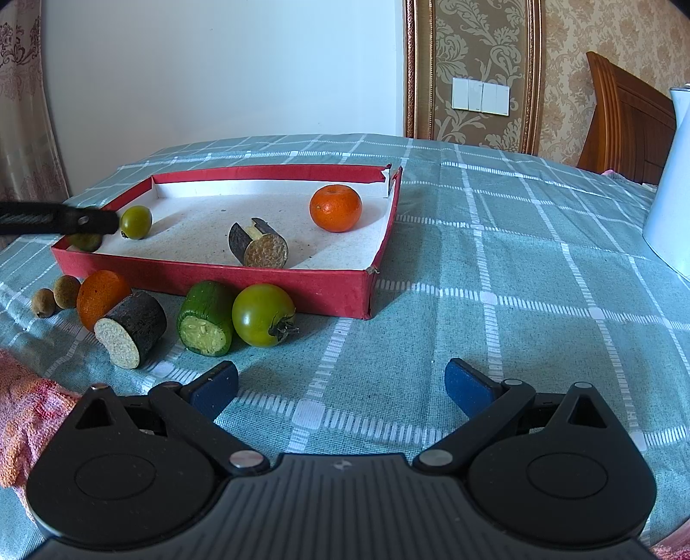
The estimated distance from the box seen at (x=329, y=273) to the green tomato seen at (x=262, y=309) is 0.040 m.
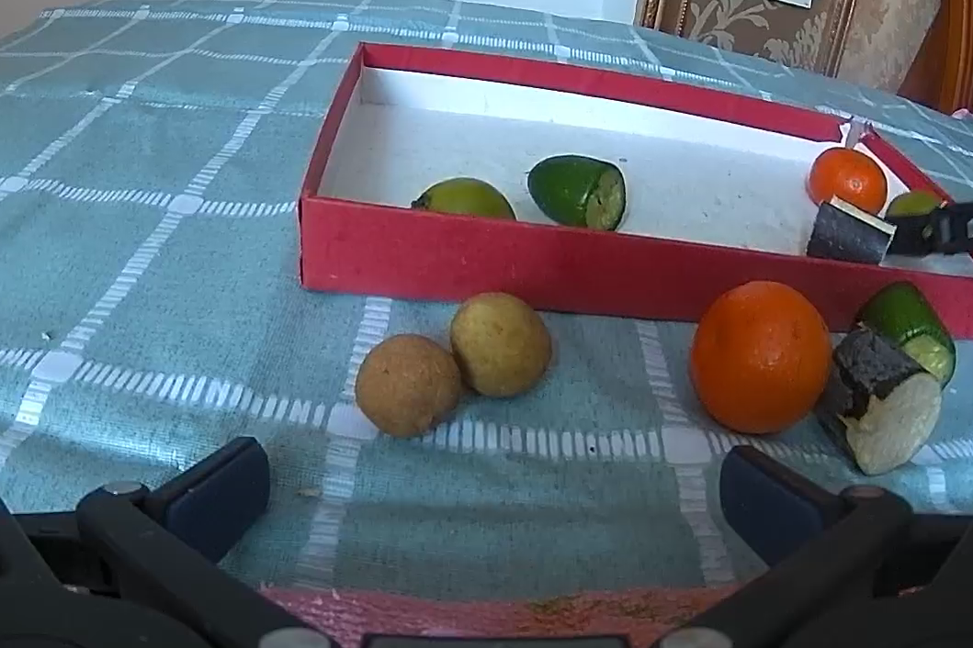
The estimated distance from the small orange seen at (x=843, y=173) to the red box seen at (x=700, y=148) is 0.087 m.
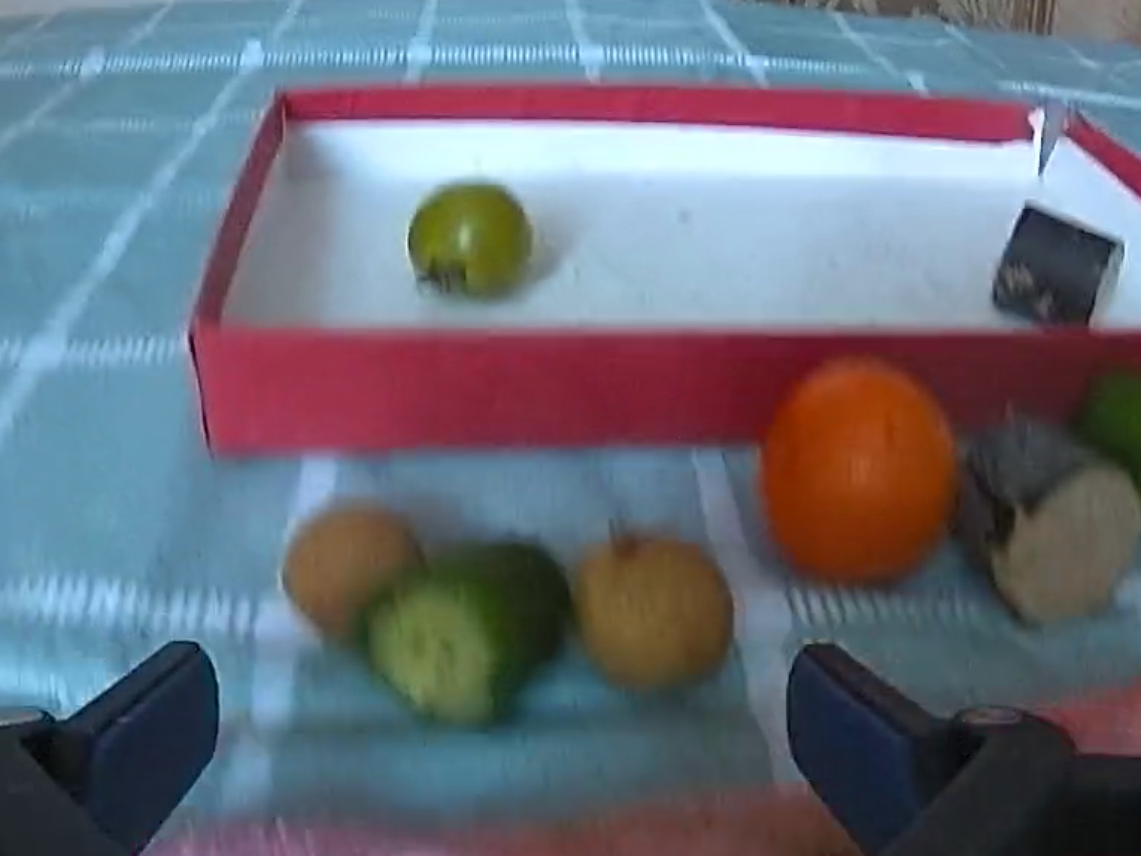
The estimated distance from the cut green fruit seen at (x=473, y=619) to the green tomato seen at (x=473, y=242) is 0.143 m.
